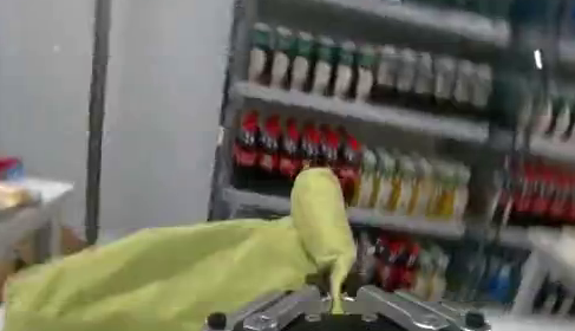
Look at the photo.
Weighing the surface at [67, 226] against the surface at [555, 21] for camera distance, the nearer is the surface at [555, 21].
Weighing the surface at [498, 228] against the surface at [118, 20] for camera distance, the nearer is the surface at [498, 228].
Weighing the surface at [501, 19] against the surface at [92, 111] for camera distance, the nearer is the surface at [501, 19].
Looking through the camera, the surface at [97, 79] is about 1.85 m away.
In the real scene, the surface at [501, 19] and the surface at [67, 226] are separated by 2.12 m, point to point.
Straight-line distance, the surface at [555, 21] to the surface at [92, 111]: 1.88 m.
